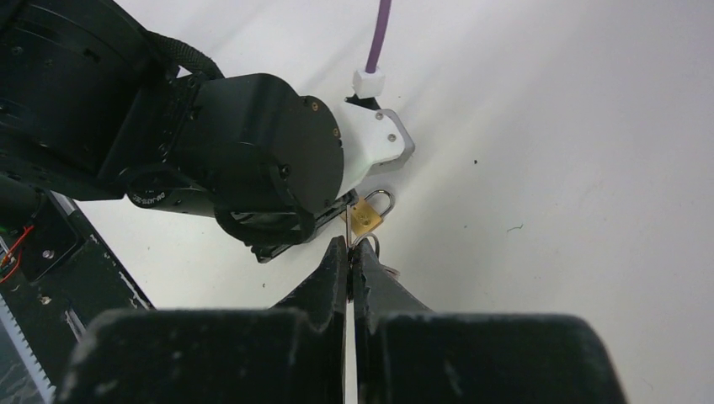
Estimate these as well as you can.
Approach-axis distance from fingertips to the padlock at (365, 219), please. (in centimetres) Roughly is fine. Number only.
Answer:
15
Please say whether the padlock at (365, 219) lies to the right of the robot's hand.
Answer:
yes
